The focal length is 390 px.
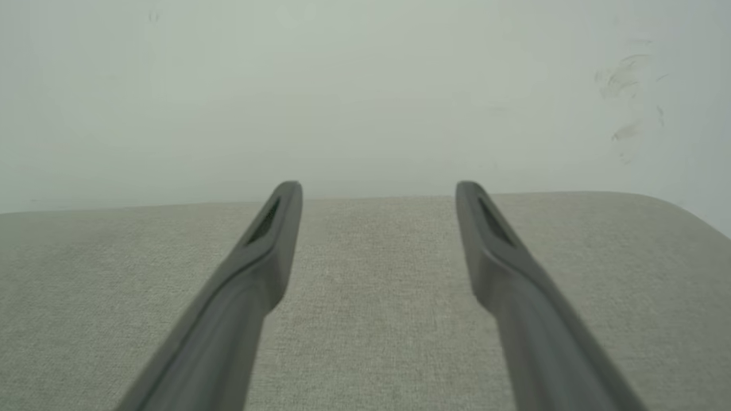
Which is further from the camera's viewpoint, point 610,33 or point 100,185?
point 100,185

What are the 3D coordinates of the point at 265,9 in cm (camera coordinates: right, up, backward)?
(-15.6, 30.4, -57.6)

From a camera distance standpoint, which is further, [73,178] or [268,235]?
[73,178]

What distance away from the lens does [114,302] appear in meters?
0.349

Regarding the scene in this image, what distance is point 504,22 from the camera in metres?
0.556

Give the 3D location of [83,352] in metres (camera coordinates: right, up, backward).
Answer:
(-0.215, -0.112, -0.300)

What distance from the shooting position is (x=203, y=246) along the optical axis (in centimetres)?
42.2

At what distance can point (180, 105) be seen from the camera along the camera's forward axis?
66.0 cm

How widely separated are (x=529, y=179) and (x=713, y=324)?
405 millimetres

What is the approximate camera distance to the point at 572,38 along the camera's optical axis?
1.826ft

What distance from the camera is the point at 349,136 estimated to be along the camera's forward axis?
0.659 meters

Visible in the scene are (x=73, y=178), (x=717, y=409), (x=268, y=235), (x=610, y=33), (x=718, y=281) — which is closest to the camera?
(x=268, y=235)

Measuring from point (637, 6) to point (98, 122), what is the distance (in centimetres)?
91.5

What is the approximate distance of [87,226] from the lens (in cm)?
50.5

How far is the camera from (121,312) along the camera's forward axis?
33.7cm

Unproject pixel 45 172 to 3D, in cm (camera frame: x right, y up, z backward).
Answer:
(-63.0, 6.4, -75.0)

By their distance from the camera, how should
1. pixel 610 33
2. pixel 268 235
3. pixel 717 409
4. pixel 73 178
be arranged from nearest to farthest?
pixel 268 235
pixel 717 409
pixel 610 33
pixel 73 178

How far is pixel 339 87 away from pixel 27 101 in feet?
1.906

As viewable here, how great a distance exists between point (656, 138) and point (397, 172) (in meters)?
0.434

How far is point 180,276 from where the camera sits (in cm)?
37.6

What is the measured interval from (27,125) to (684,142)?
117.2cm

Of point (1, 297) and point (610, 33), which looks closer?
point (1, 297)
